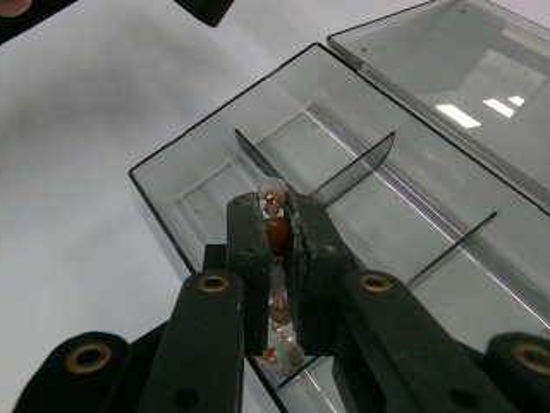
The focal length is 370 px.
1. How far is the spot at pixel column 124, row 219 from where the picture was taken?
221 millimeters
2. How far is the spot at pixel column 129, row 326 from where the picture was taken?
192 millimeters
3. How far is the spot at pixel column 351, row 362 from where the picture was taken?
72 millimeters
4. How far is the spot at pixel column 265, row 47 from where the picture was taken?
267 millimeters
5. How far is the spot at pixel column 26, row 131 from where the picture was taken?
269 millimeters
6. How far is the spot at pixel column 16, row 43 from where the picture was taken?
323 millimeters
